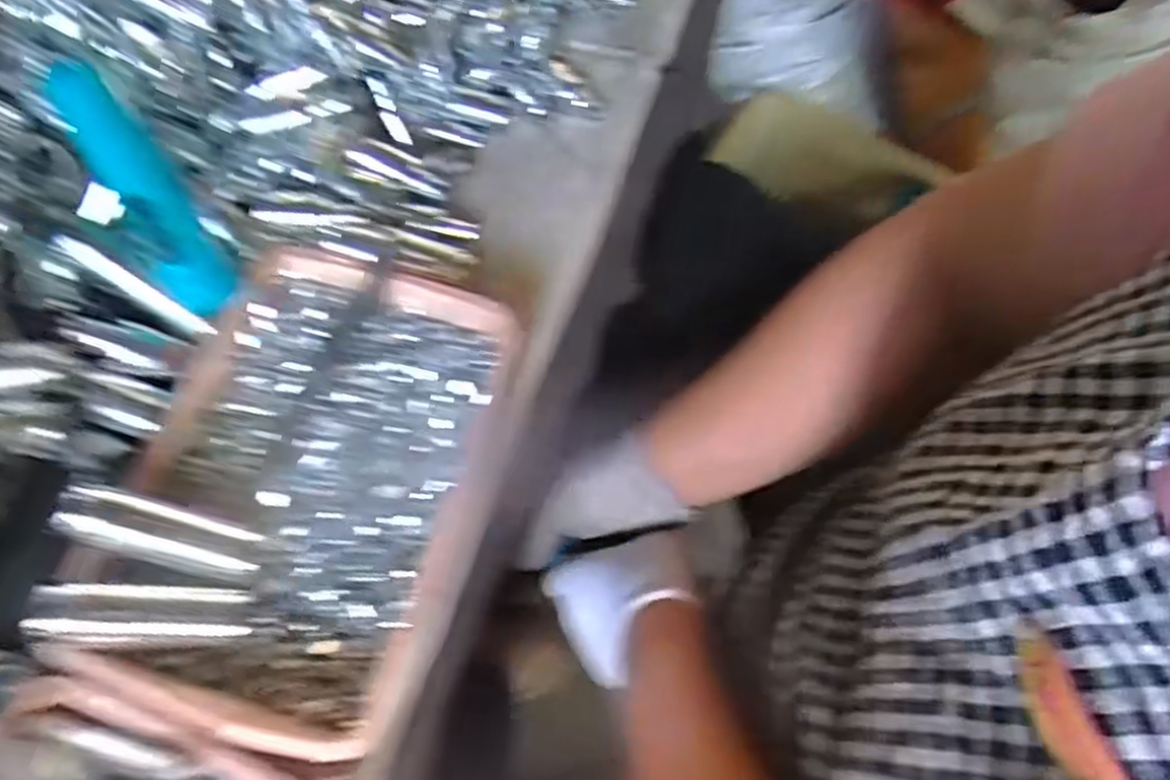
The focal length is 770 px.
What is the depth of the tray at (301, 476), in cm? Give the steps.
Endpoints: (361, 259), (166, 717)
True size ~ 22.1 cm
Size in pixels = sqrt((361 - 166)**2 + (717 - 259)**2) = 498 px
Distance from the camera = focal length * true size / size in pixels = 770 * 22.1 / 498 = 34.2 cm
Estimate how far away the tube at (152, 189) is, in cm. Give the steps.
Endpoints: (60, 61), (218, 313)
True size ~ 13.7 cm
Size in pixels = sqrt((218 - 60)**2 + (313 - 61)**2) = 297 px
Distance from the camera = focal length * true size / size in pixels = 770 * 13.7 / 297 = 35.5 cm
